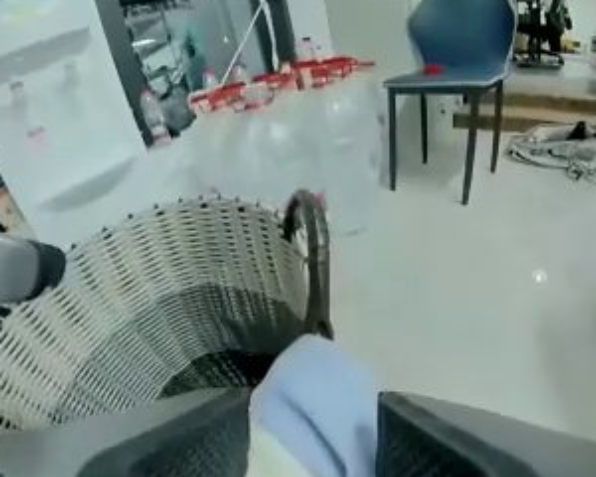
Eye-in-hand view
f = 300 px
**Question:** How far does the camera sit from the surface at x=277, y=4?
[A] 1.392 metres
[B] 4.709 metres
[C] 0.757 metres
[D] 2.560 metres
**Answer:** [A]

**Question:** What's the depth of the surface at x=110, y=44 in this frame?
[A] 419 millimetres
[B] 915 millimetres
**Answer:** [B]

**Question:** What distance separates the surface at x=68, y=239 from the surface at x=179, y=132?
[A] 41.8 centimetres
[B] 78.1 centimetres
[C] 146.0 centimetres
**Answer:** [B]

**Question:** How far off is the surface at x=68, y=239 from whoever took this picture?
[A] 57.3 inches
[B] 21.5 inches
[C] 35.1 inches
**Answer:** [B]

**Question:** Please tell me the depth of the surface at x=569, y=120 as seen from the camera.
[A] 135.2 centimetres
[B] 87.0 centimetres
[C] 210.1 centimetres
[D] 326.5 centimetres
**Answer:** [A]

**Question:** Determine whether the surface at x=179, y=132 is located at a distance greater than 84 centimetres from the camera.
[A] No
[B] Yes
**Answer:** [B]

